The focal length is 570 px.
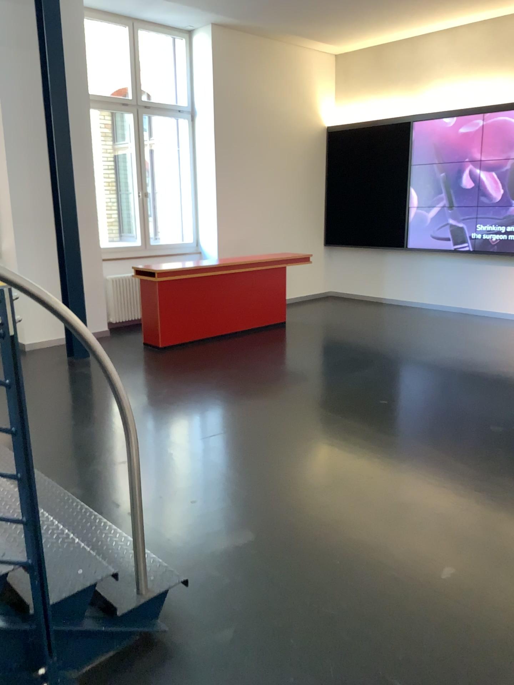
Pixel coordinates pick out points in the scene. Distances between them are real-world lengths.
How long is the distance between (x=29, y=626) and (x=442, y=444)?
282 centimetres

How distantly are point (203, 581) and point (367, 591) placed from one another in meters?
0.69

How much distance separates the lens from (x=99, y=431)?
13.7 ft

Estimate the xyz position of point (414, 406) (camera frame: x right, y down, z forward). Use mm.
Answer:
(1249, 564, 4488)

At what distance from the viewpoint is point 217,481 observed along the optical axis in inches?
131

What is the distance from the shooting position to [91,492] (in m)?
3.06

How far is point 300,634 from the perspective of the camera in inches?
84.2

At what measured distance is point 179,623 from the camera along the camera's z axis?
2199 mm

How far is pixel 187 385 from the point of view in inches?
193

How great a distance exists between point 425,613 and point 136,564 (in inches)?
44.9

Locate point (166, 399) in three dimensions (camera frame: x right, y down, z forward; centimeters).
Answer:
(-73, 51, 461)

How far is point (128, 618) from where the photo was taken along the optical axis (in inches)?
80.4

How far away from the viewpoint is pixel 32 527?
5.33 feet

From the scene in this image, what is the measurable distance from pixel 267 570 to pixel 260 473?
37.0 inches

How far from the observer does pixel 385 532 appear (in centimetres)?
279

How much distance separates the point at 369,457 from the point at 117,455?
1627 mm

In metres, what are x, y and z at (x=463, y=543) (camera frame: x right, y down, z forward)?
(0.98, 0.98, 2.70)
